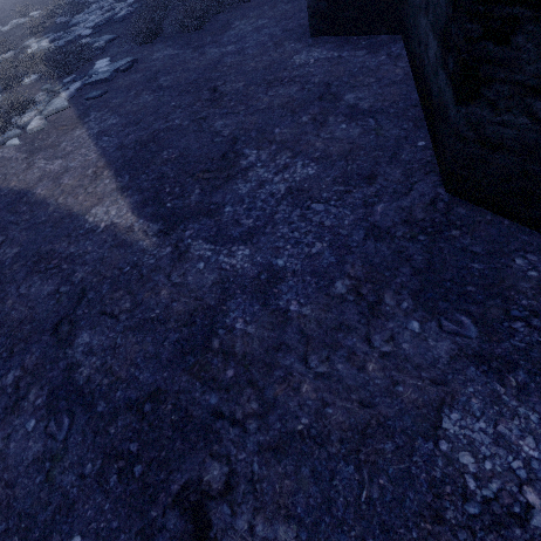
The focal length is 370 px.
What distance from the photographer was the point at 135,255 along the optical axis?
2.93 metres

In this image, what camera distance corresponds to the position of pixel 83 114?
17.9 ft

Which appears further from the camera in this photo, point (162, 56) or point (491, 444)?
point (162, 56)

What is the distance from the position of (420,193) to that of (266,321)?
141cm

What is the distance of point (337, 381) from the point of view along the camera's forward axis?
1944mm

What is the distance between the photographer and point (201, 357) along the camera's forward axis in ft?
7.19

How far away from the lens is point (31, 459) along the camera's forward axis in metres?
2.00

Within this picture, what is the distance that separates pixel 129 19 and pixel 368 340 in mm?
11412

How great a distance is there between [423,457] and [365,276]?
98cm

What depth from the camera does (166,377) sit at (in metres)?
2.15

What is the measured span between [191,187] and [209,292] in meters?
1.31

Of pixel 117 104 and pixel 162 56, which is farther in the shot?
pixel 162 56

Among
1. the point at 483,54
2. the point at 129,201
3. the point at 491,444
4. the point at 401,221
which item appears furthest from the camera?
the point at 129,201

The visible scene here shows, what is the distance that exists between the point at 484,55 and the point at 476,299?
122 centimetres

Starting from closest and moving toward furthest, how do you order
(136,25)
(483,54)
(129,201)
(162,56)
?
(483,54) < (129,201) < (162,56) < (136,25)

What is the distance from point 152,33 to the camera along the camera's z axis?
23.8 ft

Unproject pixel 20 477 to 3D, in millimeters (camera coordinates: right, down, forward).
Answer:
(-1335, 1095, 1949)

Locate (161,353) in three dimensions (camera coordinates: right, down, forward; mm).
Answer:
(-677, 499, 2270)

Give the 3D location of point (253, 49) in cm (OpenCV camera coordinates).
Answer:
(-27, -334, 546)

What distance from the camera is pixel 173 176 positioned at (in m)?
3.60

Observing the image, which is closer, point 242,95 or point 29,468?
point 29,468

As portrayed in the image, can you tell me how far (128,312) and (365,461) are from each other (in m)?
1.71

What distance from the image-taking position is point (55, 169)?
14.3 ft
